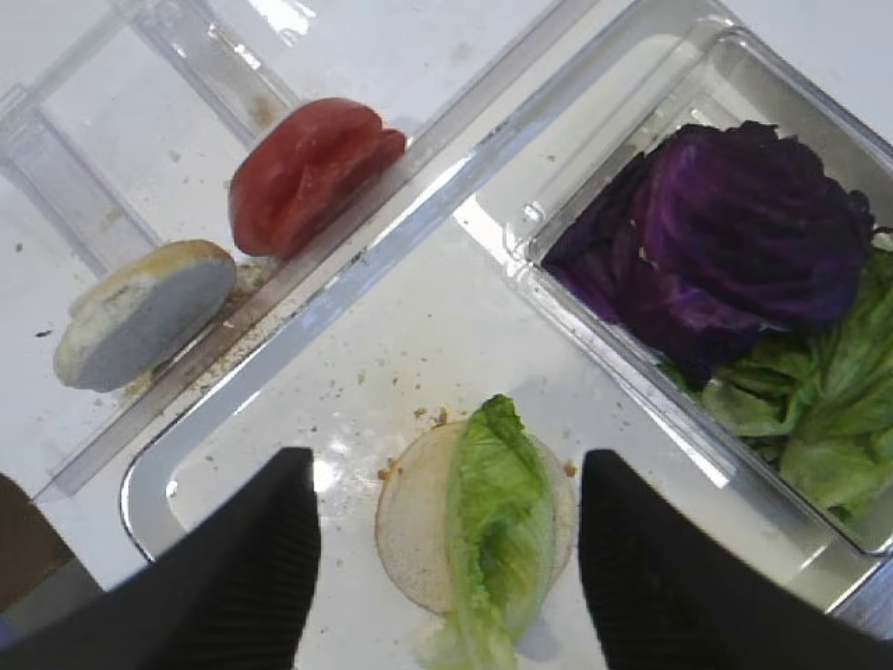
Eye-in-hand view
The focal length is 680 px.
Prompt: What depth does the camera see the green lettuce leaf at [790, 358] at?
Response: About 298 millimeters

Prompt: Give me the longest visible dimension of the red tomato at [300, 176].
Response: About 82 millimeters

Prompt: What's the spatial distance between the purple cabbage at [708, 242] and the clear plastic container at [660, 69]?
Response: About 107 millimeters

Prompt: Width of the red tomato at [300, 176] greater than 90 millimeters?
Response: No

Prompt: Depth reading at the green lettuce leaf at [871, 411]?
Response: About 287 millimeters

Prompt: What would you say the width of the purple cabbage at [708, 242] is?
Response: About 109 millimeters

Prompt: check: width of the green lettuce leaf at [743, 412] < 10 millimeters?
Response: No

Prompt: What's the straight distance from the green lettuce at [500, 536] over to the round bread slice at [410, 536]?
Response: About 52 millimeters

